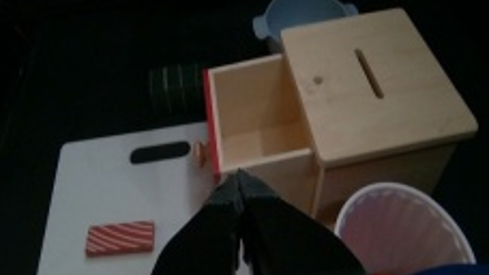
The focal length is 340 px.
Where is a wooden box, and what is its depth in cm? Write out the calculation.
Pixel: (346, 106)
Endpoints: (211, 155), (451, 82)
Size in the image = sqrt((451 - 211)^2 + (155 - 82)^2) = 251 px
Actual size ≈ 23.9 cm
Distance from the camera = focal length * actual size / size in the image = 340 * 23.9 / 251 = 32.4 cm
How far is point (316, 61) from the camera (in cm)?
35.0
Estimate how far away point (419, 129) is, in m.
0.298
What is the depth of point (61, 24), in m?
0.632
